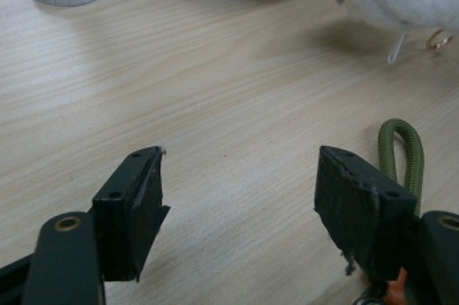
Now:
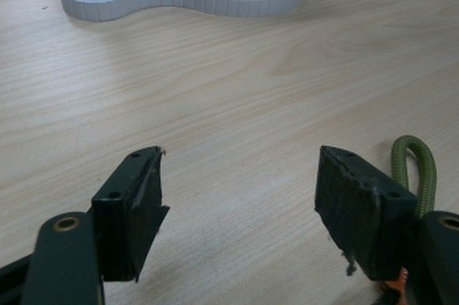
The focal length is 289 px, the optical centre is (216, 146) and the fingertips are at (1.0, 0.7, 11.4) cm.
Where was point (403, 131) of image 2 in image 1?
[391, 114]
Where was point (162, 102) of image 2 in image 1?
[139, 92]
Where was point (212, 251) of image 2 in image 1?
[194, 249]
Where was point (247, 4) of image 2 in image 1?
out of view
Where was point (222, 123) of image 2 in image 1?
[202, 113]
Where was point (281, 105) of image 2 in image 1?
[265, 91]
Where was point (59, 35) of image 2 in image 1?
[24, 22]
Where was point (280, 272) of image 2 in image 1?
[264, 268]
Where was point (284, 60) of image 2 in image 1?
[267, 43]
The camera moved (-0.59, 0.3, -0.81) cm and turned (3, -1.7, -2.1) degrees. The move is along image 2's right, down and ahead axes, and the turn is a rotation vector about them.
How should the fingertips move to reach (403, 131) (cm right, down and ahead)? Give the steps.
In image 1: (391, 114)
Lens distortion: small
Without the rotation = (391, 114) rotated by (-3, 1.7, 2.1) degrees = (403, 135)
Shift in y = 135 - 131 = 4 px, too small to triangulate
Depth: about 19.2 cm
Right of the camera: about 12.6 cm
Down from the camera: about -1.0 cm
From the fingertips = (right, down, depth) - fingertips = (12.6, -1.0, 19.2) - (1.0, 0.7, 11.4) = (11.6, -1.7, 7.8) cm
If I closed now, would that point be between the fingertips? no
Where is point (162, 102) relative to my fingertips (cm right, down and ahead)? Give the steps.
In image 1: (139, 92)
Lens distortion: small
Without the rotation = (139, 92) rotated by (-3, 1.7, 2.1) degrees = (150, 105)
Shift in x = 150 - 162 = -12 px
Pixels from centre = 150 - 216 = -66 px
Depth = (focal length * move right - pixels from centre * move ahead) / shift = (289 * (-0.59) - (-66) * (-0.81)) / (-12) = (-170.51 - 53.46) / (-12) = -223.97 / (-12) = 18.7 cm
Right of the camera = (x - centre x) * depth / focal length = (162 - 216) * 18.7 / 289 = -3.5 cm
Down from the camera = (y - centre y) * depth / focal length = (102 - 146) * 18.7 / 289 = -2.8 cm
From the fingertips = (right, down, depth) - fingertips = (-3.5, -2.8, 18.7) - (1.0, 0.7, 11.4) = (-4.5, -3.5, 7.3) cm
If I closed now, would that point be between the fingertips? no
